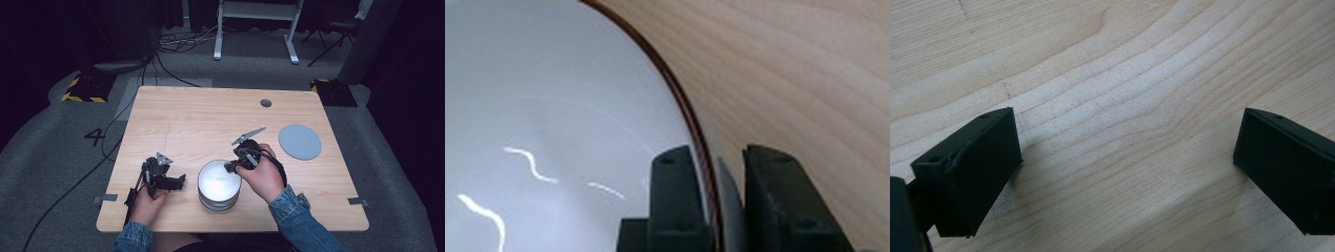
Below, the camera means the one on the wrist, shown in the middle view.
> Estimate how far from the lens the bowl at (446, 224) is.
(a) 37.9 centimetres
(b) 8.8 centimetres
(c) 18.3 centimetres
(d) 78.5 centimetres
c
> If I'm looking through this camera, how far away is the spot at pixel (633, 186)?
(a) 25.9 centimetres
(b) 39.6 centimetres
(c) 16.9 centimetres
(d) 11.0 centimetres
c
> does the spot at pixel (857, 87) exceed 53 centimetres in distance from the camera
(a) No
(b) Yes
a
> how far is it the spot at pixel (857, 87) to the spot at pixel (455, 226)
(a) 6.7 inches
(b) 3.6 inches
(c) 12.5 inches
a
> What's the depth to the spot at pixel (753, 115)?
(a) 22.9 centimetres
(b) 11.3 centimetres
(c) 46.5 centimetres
a
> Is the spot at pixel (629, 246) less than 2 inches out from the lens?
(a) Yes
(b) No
b
